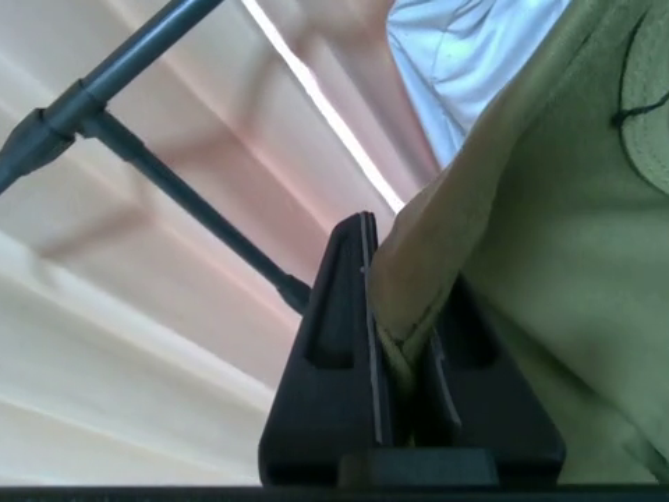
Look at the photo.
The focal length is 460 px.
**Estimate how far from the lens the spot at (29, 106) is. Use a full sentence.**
In this image, the depth of the spot at (29, 106) is roughly 498 mm.

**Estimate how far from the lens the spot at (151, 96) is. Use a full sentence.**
In this image, the depth of the spot at (151, 96) is roughly 550 mm.

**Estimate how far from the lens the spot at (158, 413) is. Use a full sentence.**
In this image, the depth of the spot at (158, 413) is roughly 858 mm.

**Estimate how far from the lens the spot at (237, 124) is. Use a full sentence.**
In this image, the depth of the spot at (237, 124) is roughly 626 mm.

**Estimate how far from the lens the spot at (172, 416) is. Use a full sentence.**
In this image, the depth of the spot at (172, 416) is roughly 878 mm.

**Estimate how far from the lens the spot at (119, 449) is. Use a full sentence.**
In this image, the depth of the spot at (119, 449) is roughly 865 mm.

